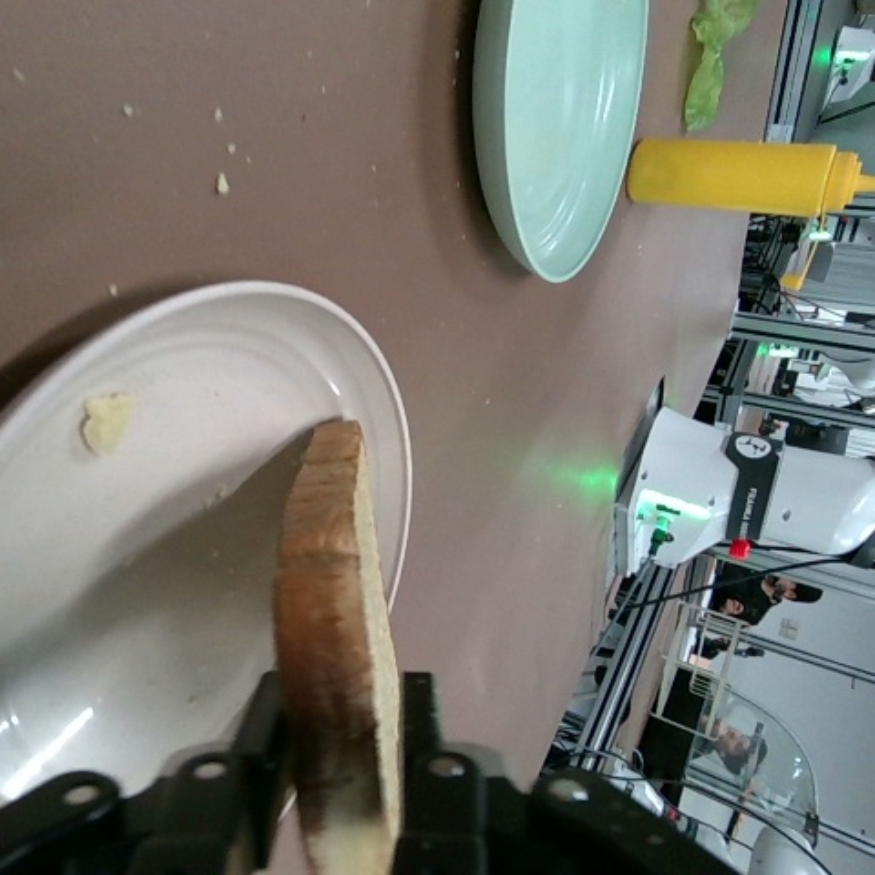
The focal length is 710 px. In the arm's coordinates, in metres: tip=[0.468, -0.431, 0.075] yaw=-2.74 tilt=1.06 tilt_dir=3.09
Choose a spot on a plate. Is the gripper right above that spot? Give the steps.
Plate: pixel (79, 604)
Going straight down, the gripper lands at: (144, 610)
Gap right in the image ~ -0.018 m
Gap up in the image ~ 0.014 m
Image right, in the arm's axes = (cos(yaw), sin(yaw)) = (cos(-2.74), sin(-2.74)) = (-0.920, -0.391)
Image up, in the arm's axes = (-sin(yaw), cos(yaw)) = (0.391, -0.920)
Move = gap right * image right + gap up * image up = -0.018 * (-0.920, -0.391) + 0.014 * (0.391, -0.920) = (0.022, -0.006) m
Target = tip + move = (0.468, -0.431) + (0.022, -0.006) = (0.490, -0.437) m
Distance to move = sqrt(0.022**2 + (-0.006)**2) = 0.023 m
Lined up (within 0.02 m)? 0.023 >= 0.02, so no
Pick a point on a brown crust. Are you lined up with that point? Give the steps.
Brown crust: pixel (341, 604)
Going straight down, the gripper lands at: (144, 610)
Gap right in the image ~ -0.006 m, after correcting for the viewing angle (in raw pixels, the point is right of the landing spot)
Gap up in the image ~ 0.039 m
Image right, in the arm's axes = (cos(yaw), sin(yaw)) = (cos(-2.74), sin(-2.74)) = (-0.920, -0.391)
Image up, in the arm's axes = (-sin(yaw), cos(yaw)) = (0.391, -0.920)
Move = gap right * image right + gap up * image up = -0.006 * (-0.920, -0.391) + 0.039 * (0.391, -0.920) = (0.021, -0.034) m
Target = tip + move = (0.468, -0.431) + (0.021, -0.034) = (0.489, -0.465) m
Distance to move = sqrt(0.021**2 + (-0.034)**2) = 0.040 m
Lined up (within 0.02 m)? 0.040 >= 0.02, so no
